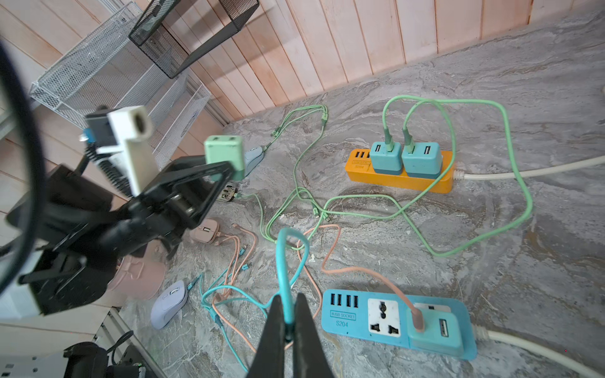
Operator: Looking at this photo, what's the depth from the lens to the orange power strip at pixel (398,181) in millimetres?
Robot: 337
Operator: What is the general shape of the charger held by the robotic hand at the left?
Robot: Roughly a cube
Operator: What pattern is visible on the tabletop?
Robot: The tabletop has a grey, marble-like pattern with irregular veins and streaks.
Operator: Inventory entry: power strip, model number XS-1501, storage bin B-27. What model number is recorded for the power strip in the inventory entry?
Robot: XS-1501
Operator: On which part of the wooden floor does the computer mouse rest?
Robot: The computer mouse rests on a grey, marbled surface rather than on a wooden floor.
